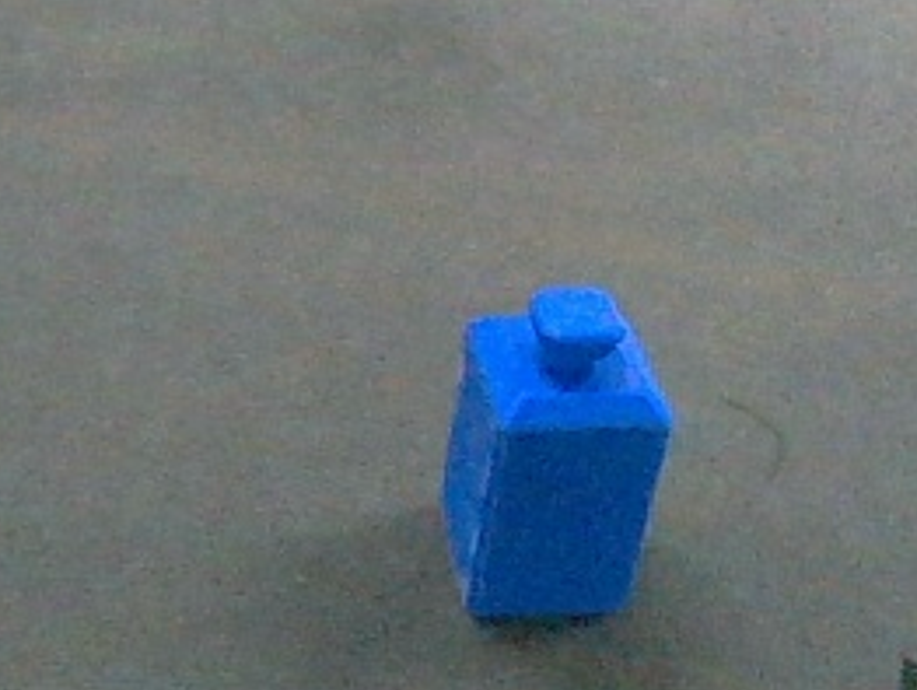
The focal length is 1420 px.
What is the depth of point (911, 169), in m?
0.639
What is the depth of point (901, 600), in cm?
40.3
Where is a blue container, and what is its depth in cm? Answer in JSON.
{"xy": [561, 425], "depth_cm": 35.6}
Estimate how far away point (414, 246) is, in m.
0.562
